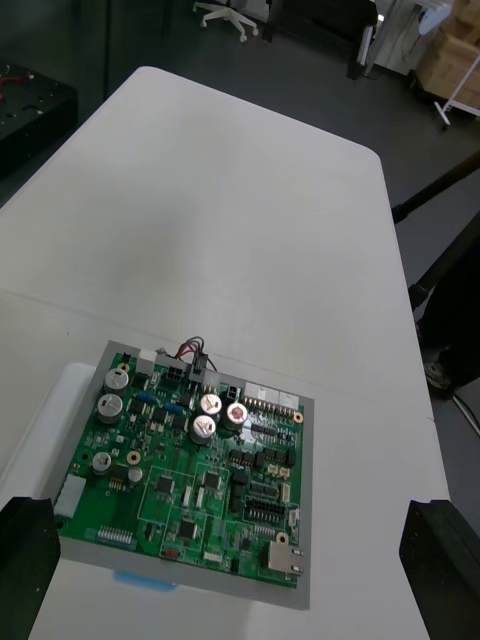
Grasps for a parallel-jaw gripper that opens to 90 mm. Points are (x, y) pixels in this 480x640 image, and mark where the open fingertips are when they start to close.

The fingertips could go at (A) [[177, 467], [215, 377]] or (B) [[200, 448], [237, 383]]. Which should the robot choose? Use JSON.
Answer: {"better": "A", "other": "blocked"}

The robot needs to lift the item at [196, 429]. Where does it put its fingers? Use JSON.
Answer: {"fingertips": [[182, 403], [246, 446]]}

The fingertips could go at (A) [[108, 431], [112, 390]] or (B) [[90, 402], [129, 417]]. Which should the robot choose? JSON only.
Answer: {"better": "B", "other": "blocked"}

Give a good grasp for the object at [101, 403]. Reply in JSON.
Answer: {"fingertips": [[73, 414], [141, 413]]}

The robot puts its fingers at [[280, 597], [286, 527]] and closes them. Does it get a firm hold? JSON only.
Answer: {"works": true}

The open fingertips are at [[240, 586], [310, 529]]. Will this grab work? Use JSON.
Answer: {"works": true}

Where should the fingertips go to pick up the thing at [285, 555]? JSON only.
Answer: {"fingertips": [[277, 592], [284, 529]]}

